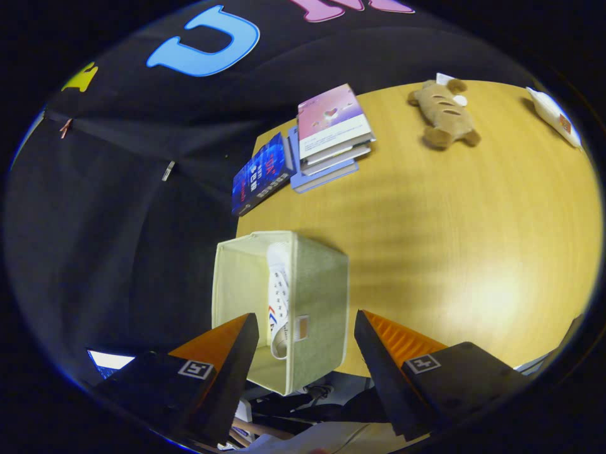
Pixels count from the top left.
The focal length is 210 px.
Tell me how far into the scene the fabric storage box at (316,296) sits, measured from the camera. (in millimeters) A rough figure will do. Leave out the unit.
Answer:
269
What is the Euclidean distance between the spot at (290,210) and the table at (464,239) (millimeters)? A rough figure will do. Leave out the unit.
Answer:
396
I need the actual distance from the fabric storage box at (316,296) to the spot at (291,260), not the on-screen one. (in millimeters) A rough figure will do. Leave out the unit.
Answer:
75
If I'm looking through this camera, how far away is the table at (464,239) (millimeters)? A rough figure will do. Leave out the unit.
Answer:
256
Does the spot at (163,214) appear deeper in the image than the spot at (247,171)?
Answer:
yes
